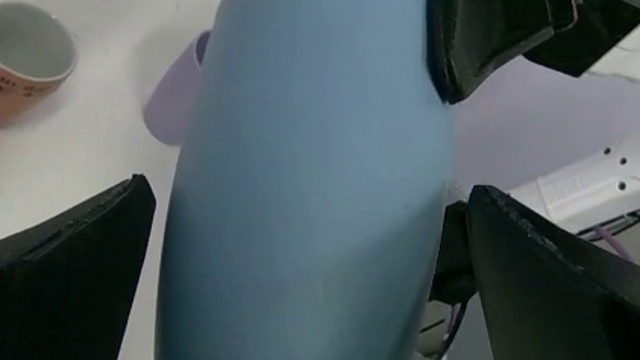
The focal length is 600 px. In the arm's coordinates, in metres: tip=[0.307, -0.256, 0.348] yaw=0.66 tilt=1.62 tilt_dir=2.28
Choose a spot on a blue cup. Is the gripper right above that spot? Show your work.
Blue cup: at (314, 169)
Spot straight below the gripper: (307, 194)
Error right in the image: about -0.013 m
Error up in the image: about -0.010 m (as if seen from straight overhead; perspective puts the point's pixel above the landing spot)
Image right, in the arm's axes = (cos(yaw), sin(yaw)) = (cos(0.66), sin(0.66)) = (0.790, 0.613)
Image up, in the arm's axes = (-sin(yaw), cos(yaw)) = (-0.613, 0.790)
Move = error right * image right + error up * image up = -0.013 * (0.790, 0.613) + (-0.010) * (-0.613, 0.790) = (-0.004, -0.016) m
Goal = tip + move = (0.307, -0.256) + (-0.004, -0.016) = (0.303, -0.272) m
Length of the move = sqrt((-0.004)^2 + (-0.016)^2) = 0.016 m
Lined up (within 0.02 m)? 0.016 < 0.02, so yes
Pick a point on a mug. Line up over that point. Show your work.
Mug: at (18, 55)
Spot straight below the gripper: (307, 194)
Error right in the image: about -0.065 m
Error up in the image: about 0.258 m
Image right, in the arm's axes = (cos(yaw), sin(yaw)) = (cos(0.66), sin(0.66)) = (0.790, 0.613)
Image up, in the arm's axes = (-sin(yaw), cos(yaw)) = (-0.613, 0.790)
Move = error right * image right + error up * image up = -0.065 * (0.790, 0.613) + 0.258 * (-0.613, 0.790) = (-0.210, 0.164) m
Goal = tip + move = (0.307, -0.256) + (-0.210, 0.164) = (0.097, -0.092) m
Length of the move = sqrt((-0.210)^2 + 0.164^2) = 0.266 m
Lined up before moving (within 0.02 m)? 0.266 >= 0.02, so no
